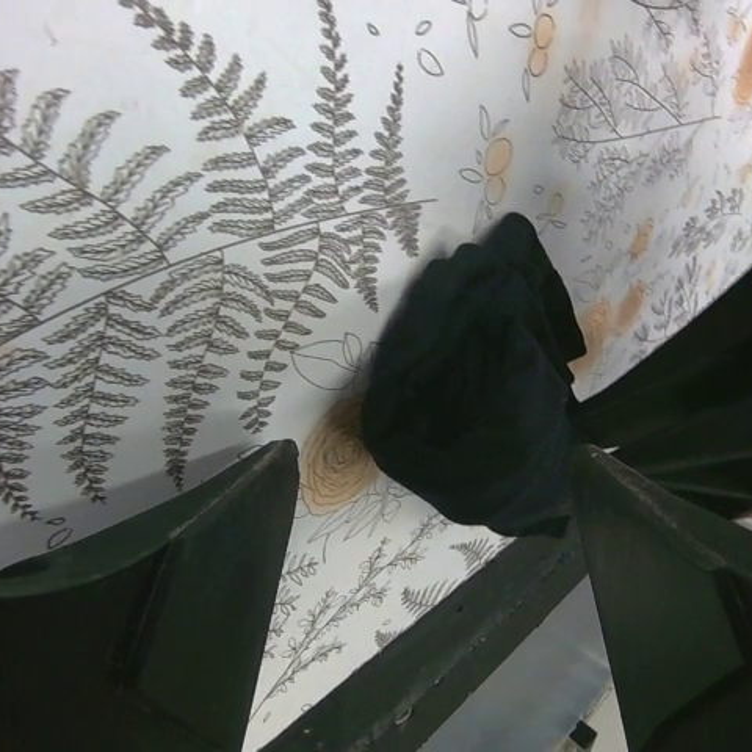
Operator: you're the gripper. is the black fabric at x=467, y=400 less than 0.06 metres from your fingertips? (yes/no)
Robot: yes
